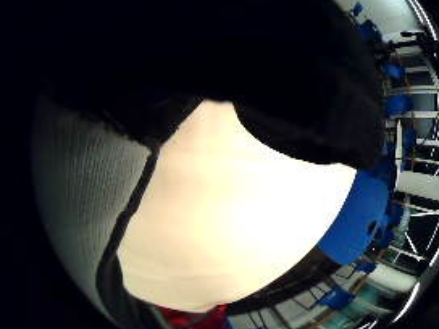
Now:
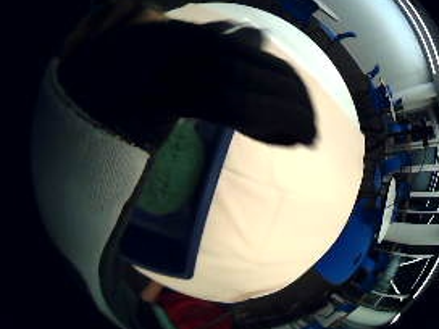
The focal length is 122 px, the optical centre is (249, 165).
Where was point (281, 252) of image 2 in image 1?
[209, 256]
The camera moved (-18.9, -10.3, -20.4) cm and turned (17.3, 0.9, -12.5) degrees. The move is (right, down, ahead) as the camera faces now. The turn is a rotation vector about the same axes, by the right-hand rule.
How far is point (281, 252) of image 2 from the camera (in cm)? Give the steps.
Same point in image 1: (209, 256)
Lens distortion: too large to triangulate
Depth by eye ≈ 30.6 cm
